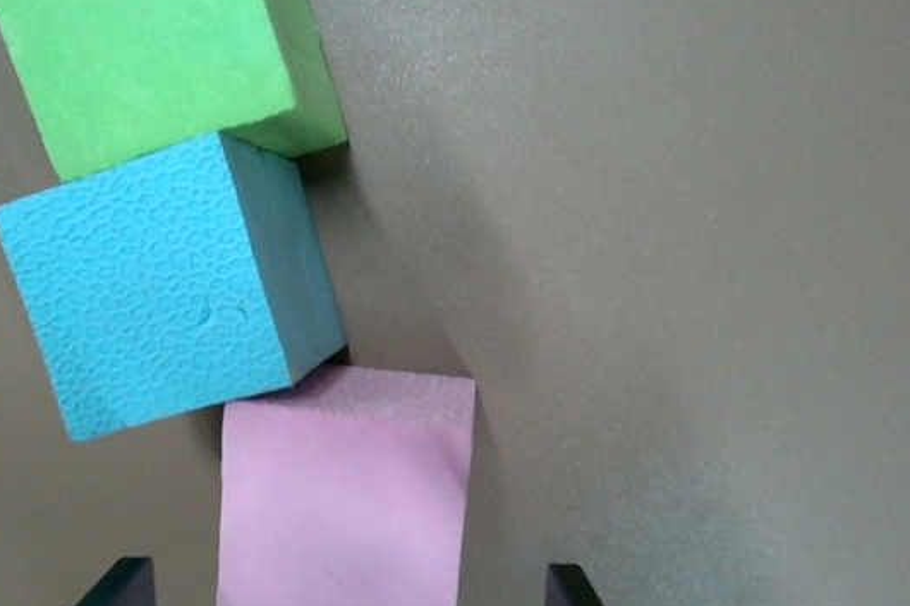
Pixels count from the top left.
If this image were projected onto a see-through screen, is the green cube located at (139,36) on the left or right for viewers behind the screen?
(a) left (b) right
b
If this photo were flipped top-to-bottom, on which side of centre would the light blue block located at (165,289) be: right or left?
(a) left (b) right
a
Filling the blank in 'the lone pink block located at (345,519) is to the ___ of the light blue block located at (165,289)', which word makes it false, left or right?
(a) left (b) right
a
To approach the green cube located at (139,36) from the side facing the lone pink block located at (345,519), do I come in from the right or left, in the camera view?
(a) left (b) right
b
